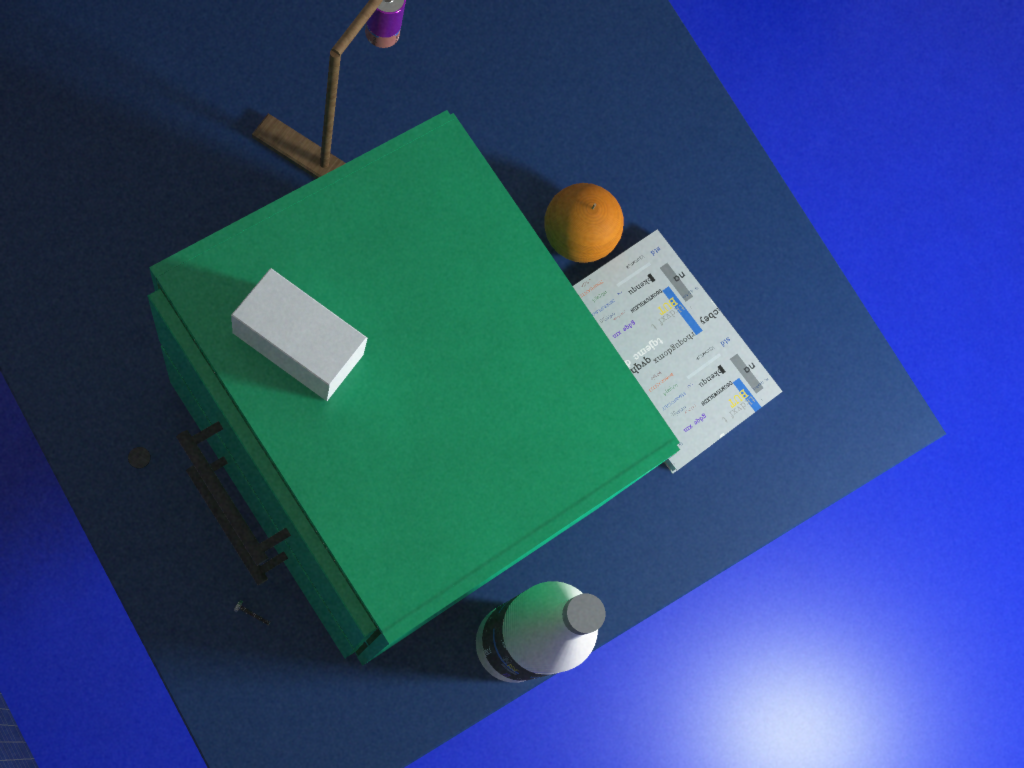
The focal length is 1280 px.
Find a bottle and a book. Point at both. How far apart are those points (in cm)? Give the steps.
Bottle: pixel (539, 632), depth ≈ 104.4 cm
Book: pixel (676, 345), depth ≈ 135.9 cm
Difference across the image ≈ 28.6 cm
Depth difference = 135.9 - 104.4 = 31.5 cm
Distance = √(difference across the image² + depth difference²) = √(28.6² + 31.5²) = 42.5 cm
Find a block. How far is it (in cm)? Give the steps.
Location: (298, 334)
Edge pixels: (247, 297), (349, 371)
Apparent span = √((349 - 247)² + (371 - 297)²) = 126 px
Real span ≈ 9.5 cm
Depth = focal length × real span / apparent span = 1280 × 9.5 / 126 = 96.5 cm
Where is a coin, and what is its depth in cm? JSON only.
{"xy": [139, 457], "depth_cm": 124.1}
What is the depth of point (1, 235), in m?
1.276
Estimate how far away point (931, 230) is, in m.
2.205
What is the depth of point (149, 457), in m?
1.243
